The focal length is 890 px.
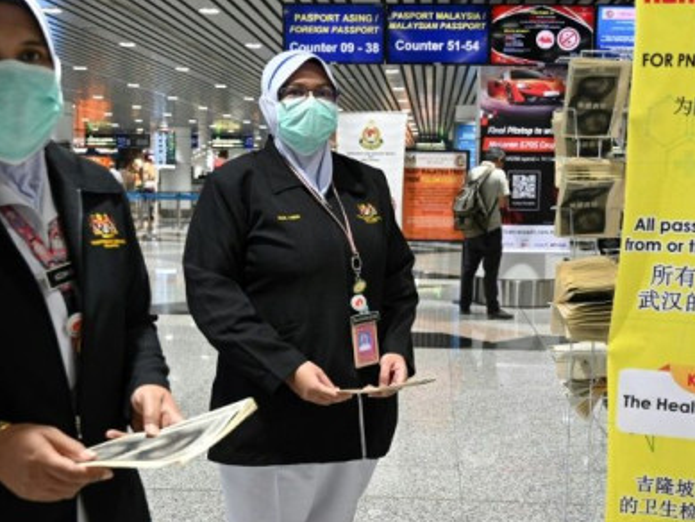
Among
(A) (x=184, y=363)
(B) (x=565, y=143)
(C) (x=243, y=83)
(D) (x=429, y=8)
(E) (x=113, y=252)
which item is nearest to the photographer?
(E) (x=113, y=252)

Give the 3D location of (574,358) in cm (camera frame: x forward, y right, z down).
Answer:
(270, 70, 30)

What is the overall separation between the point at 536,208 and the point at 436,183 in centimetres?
173

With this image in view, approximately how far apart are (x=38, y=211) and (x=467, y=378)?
530 cm

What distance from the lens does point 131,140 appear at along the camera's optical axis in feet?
122

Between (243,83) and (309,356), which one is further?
(243,83)

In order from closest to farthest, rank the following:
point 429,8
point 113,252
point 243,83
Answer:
point 113,252, point 429,8, point 243,83

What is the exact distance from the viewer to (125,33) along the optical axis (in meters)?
12.6

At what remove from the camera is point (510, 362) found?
701 centimetres

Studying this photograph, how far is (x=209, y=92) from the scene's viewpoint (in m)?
20.6

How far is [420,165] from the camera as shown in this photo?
11.4m

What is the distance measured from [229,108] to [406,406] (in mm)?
20287

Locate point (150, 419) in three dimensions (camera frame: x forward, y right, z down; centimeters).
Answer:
(138, -30, 24)

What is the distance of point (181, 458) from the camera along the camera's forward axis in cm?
115

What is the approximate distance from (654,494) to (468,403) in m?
3.67

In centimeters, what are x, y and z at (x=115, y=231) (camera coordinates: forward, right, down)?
(145, -37, -5)

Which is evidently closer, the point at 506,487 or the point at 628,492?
the point at 628,492

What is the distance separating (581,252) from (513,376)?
130 inches

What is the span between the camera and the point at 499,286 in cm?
1040

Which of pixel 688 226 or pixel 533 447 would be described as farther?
pixel 533 447

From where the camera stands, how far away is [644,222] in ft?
6.48

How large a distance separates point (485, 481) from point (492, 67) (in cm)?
623

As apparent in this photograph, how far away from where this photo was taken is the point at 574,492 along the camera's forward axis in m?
4.01
